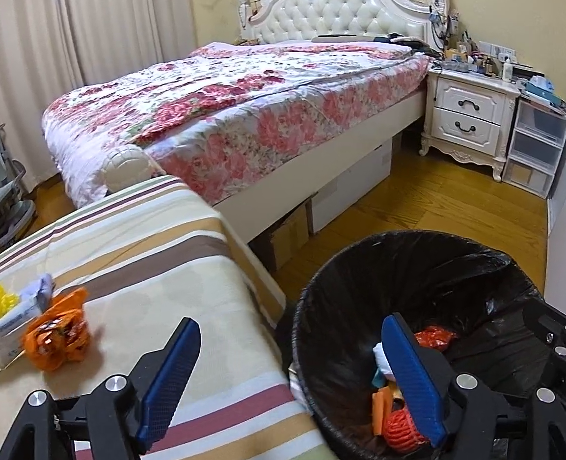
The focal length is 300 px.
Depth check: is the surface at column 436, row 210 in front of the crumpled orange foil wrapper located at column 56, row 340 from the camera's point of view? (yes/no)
No.

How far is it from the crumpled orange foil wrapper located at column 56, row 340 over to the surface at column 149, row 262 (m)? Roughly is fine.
0.11

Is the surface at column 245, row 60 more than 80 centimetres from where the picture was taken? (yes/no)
Yes.

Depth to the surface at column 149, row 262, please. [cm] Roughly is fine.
24

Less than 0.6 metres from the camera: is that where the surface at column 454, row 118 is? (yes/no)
No.

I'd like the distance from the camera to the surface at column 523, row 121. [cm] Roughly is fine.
115

